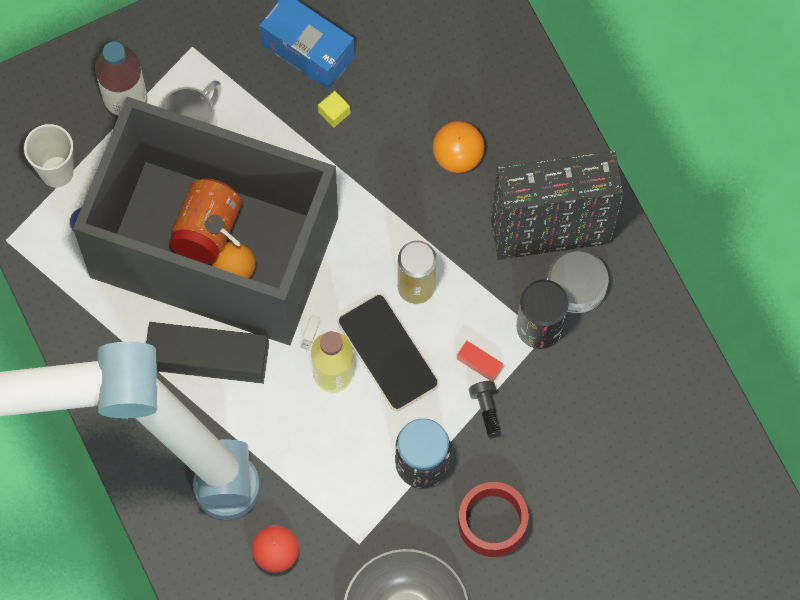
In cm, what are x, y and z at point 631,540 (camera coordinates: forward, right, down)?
(369.9, 31.7, 33.0)

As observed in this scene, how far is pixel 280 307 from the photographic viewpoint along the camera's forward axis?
3604 mm

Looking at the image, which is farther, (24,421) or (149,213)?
(24,421)

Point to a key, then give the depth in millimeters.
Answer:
(218,227), 3700 millimeters

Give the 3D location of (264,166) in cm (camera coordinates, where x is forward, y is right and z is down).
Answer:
(368.5, -18.5, -18.2)

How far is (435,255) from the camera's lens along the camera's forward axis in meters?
3.677

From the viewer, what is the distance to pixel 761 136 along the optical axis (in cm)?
478.8

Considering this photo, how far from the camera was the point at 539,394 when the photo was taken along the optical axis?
3758mm

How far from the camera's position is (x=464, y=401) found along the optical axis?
375.3 centimetres

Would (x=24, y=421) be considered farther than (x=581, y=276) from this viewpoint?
Yes

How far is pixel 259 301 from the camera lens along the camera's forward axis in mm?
3612

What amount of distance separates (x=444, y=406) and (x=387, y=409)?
0.260 ft

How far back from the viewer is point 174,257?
3581 millimetres

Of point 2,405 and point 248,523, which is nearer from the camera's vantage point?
point 2,405

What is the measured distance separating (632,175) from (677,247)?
0.153m

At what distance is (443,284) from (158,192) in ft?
1.400

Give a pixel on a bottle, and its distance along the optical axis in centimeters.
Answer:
(119, 77), 373.8 centimeters

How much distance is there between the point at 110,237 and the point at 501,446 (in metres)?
0.616

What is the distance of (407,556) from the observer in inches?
143.81
